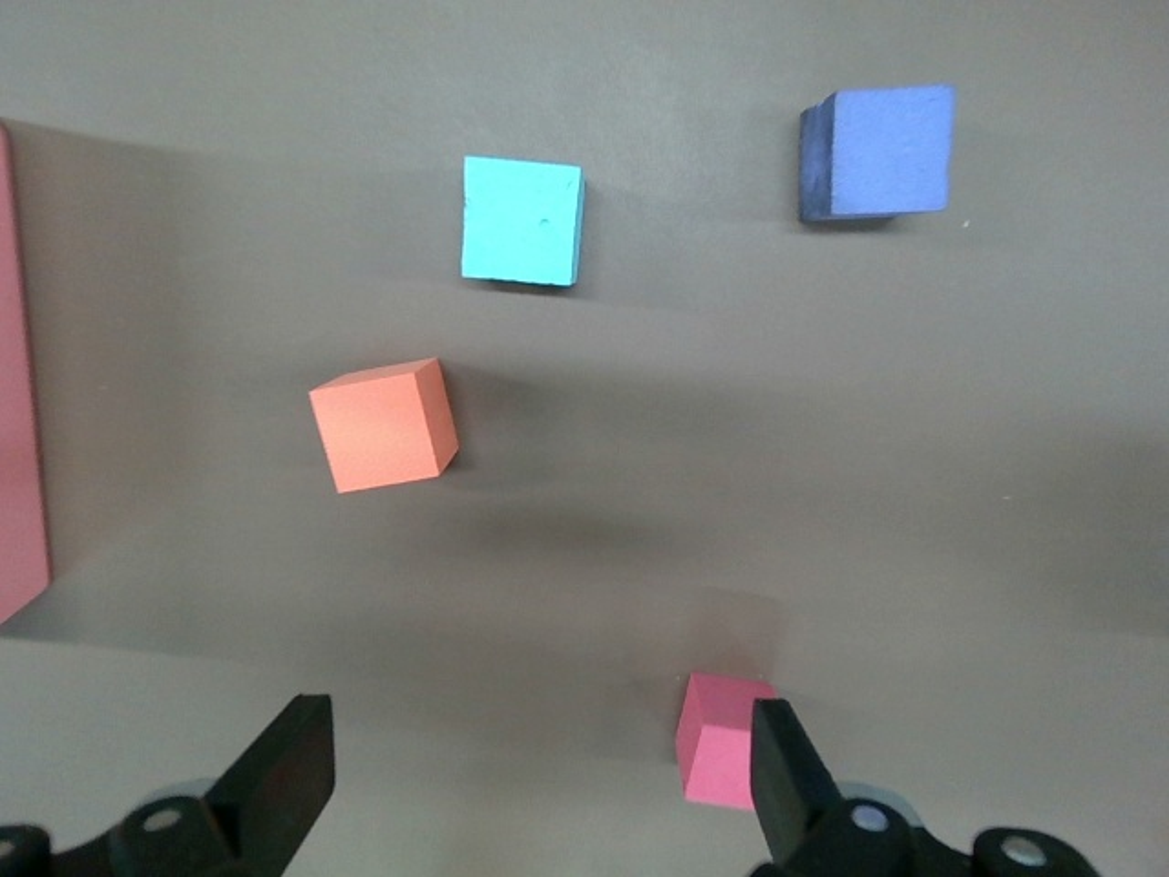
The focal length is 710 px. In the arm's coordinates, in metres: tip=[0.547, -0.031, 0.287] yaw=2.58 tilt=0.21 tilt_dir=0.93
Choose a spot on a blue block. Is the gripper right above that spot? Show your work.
Blue block: at (874, 145)
Where the gripper would land: (581, 406)
Error right in the image ≈ 0.148 m
Error up in the image ≈ 0.145 m
Image right, in the arm's axes = (cos(yaw), sin(yaw)) = (cos(2.58), sin(2.58)) = (-0.846, 0.533)
Image up, in the arm's axes = (-sin(yaw), cos(yaw)) = (-0.533, -0.846)
Move = error right × image right + error up × image up = 0.148 × (-0.846, 0.533) + 0.145 × (-0.533, -0.846) = (-0.202, -0.044) m
New position = tip + move = (0.547, -0.031) + (-0.202, -0.044) = (0.345, -0.075) m
Length of the move = √((-0.202)² + (-0.044)²) = 0.207 m
Lined up (within 0.02 m)? 0.207 ≥ 0.02, so no
